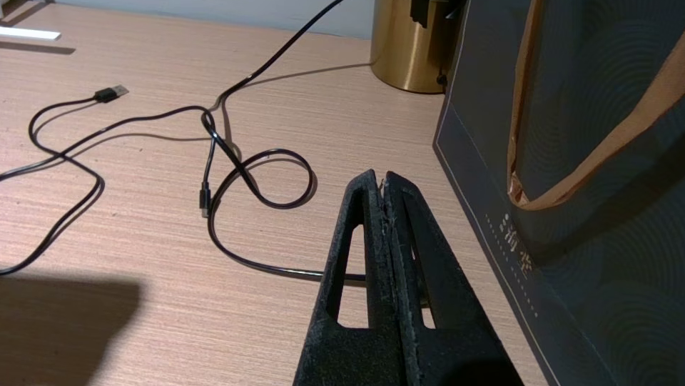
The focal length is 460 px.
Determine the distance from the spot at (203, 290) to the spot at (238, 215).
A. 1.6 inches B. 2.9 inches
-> B
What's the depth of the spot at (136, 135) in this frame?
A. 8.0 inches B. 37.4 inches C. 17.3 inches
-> C
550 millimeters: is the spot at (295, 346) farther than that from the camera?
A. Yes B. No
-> B
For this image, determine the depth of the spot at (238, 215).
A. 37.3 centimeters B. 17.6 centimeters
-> A
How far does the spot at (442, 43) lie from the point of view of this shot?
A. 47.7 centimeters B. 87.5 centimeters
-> A
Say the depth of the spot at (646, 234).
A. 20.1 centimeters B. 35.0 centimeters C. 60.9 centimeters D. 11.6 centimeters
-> A
